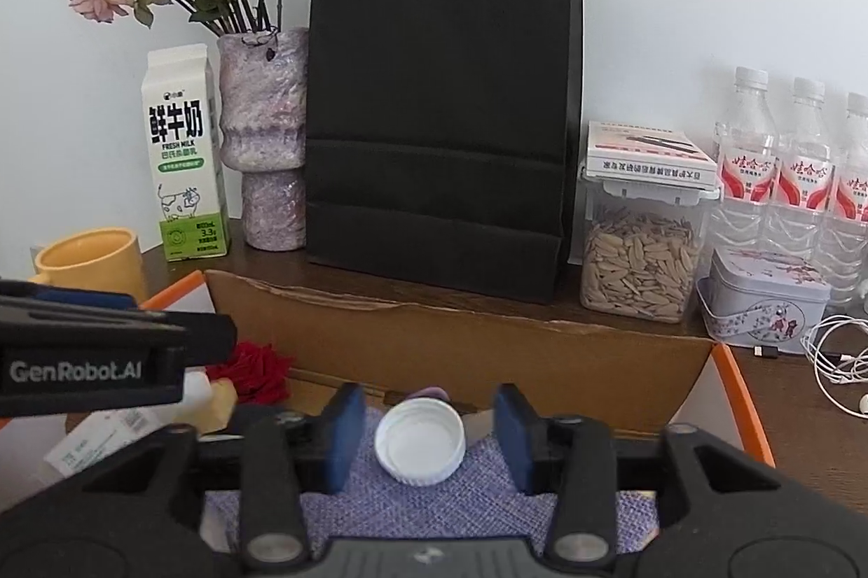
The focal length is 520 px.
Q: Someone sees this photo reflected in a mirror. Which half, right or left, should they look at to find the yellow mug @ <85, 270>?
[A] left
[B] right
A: [B]
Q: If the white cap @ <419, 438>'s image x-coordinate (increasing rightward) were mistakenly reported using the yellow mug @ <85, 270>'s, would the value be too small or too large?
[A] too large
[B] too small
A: [B]
